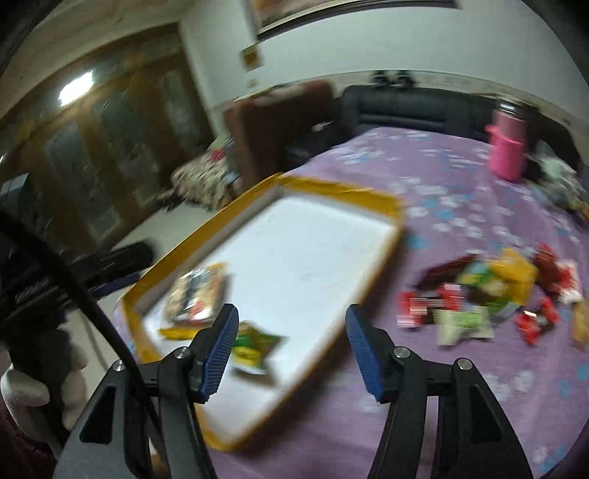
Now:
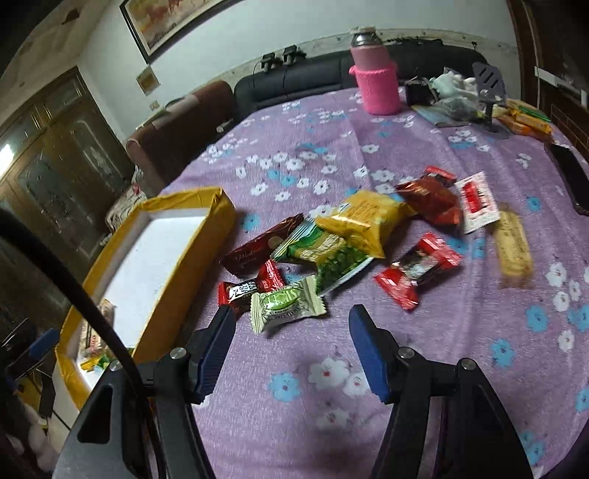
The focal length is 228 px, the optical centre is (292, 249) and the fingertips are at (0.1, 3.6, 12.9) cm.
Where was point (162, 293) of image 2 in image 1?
[354, 288]
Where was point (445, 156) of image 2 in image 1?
[552, 238]
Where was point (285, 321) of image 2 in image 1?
[463, 338]
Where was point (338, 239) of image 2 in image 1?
[503, 284]
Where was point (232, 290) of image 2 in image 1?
[419, 302]
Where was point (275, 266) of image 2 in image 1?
[453, 291]
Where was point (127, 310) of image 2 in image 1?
[260, 287]
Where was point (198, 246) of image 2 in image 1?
[388, 252]
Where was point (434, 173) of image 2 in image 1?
[547, 251]
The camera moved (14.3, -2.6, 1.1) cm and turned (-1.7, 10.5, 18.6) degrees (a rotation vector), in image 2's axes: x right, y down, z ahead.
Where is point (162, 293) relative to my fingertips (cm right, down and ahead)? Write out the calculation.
Match in image 1: (354, 288)
Lens distortion: too large to triangulate
Depth by eye ≈ 17.1 cm
Right of the camera ≈ -11.2 cm
Down from the camera ≈ 3.8 cm
From the fingertips = (right, down, depth) - fingertips = (-11.2, 3.8, 17.1) - (0.1, 3.6, 12.9) = (-11.3, 0.2, 4.2) cm
Between the fingers? no
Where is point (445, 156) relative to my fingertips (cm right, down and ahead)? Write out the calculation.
Match in image 1: (552, 238)
Lens distortion: too large to triangulate
Depth by eye ≈ 21.5 cm
Right of the camera ≈ 18.9 cm
Down from the camera ≈ -11.4 cm
From the fingertips = (right, down, depth) - fingertips = (18.9, -11.4, 21.5) - (0.1, 3.6, 12.9) = (18.8, -15.0, 8.6) cm
Between the fingers? no
